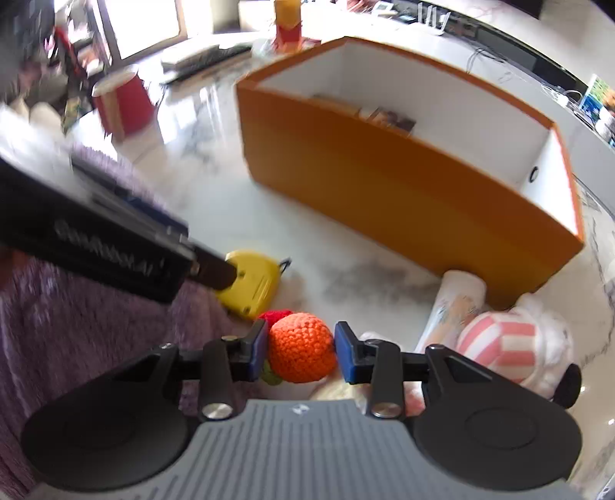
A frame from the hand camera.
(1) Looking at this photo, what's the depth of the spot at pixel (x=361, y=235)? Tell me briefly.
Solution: From the lens, the spot at pixel (x=361, y=235) is about 26.2 cm away.
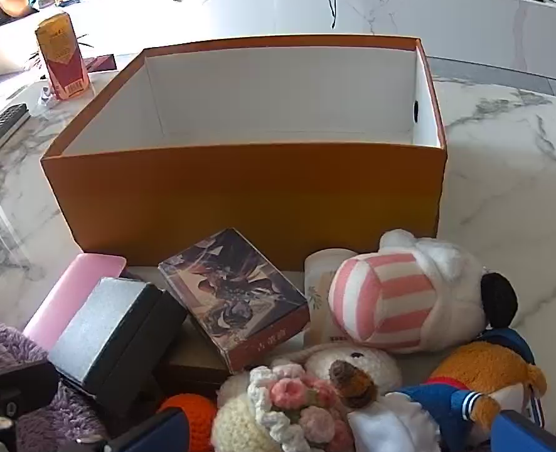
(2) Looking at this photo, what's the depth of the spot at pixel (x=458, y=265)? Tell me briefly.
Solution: From the lens, the spot at pixel (x=458, y=265) is about 25.6 cm away.
